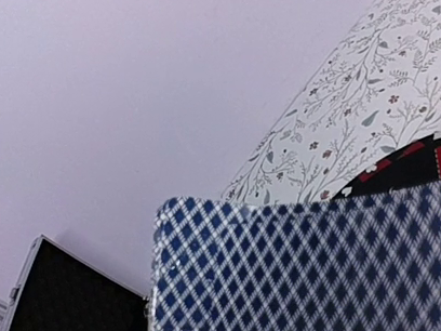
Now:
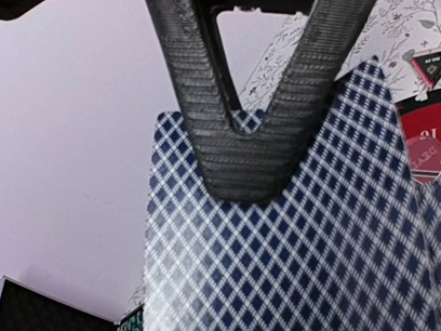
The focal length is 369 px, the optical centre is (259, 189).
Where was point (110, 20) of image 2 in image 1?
[183, 0]
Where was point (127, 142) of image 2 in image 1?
[183, 122]
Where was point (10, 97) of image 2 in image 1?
[73, 61]
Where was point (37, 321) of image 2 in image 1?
[68, 285]
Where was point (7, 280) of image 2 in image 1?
[44, 240]
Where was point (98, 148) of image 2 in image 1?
[155, 124]
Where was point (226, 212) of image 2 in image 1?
moved
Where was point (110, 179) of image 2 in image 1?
[162, 156]
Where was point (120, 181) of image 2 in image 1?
[171, 159]
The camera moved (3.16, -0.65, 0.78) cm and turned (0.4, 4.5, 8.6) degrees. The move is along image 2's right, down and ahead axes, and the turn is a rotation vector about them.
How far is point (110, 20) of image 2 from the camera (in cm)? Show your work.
Same point in image 1: (183, 0)
Lens distortion: too large to triangulate
Depth ≈ 52.5 cm
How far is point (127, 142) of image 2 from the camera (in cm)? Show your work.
Same point in image 1: (183, 122)
Lens distortion: too large to triangulate
Depth ≈ 58.4 cm
